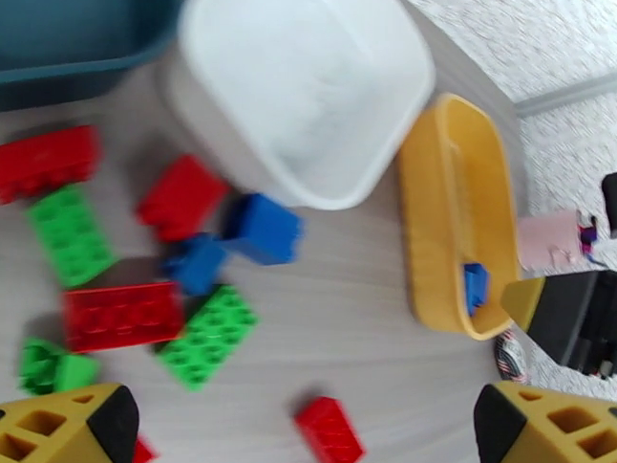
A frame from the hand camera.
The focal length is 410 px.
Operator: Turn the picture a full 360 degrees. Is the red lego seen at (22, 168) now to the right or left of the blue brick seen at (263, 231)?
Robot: Left
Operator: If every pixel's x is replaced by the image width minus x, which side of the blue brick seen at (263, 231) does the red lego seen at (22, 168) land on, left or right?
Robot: Right
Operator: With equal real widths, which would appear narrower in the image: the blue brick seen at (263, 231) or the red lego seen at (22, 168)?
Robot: The blue brick
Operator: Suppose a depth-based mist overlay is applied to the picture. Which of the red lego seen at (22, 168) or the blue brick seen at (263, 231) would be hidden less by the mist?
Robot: The red lego
